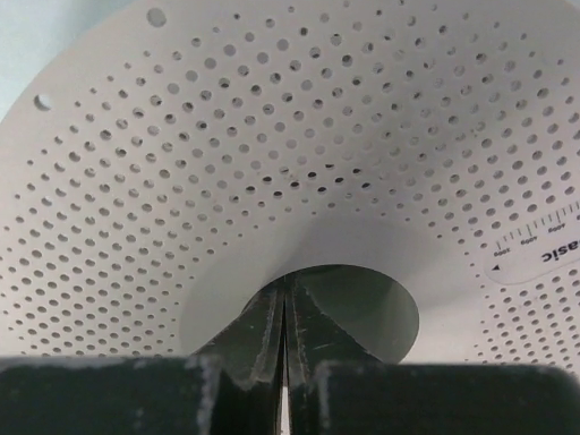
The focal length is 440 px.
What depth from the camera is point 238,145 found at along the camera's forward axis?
10.2cm

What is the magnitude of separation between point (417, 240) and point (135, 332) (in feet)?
0.279

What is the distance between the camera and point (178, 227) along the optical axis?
11.1 centimetres

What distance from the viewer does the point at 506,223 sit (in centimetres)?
11.7

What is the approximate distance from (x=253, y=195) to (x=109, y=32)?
4.6cm

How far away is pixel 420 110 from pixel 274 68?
0.034 meters

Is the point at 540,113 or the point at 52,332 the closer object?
the point at 540,113

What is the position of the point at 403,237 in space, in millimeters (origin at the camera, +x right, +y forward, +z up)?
(30, 119, -5)

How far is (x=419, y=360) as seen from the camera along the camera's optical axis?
142mm

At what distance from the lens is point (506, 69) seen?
97 mm

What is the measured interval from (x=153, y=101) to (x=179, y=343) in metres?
0.073

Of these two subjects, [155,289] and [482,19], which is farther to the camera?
[155,289]

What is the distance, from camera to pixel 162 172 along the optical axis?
105mm

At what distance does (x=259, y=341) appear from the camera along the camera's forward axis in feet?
0.284

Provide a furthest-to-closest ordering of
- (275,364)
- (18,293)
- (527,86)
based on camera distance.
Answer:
(18,293)
(527,86)
(275,364)

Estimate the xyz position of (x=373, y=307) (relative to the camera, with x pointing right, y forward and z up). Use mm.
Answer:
(26, 138, -28)

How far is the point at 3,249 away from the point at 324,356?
0.290ft

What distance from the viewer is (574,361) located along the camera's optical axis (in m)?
0.147

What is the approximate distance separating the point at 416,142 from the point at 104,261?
0.277ft

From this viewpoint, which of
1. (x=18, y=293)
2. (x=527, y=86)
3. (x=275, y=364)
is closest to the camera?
(x=275, y=364)

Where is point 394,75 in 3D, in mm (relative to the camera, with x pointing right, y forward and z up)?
(23, 96, 31)

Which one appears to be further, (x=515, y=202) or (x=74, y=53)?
(x=515, y=202)

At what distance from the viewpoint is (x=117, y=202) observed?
0.354 ft
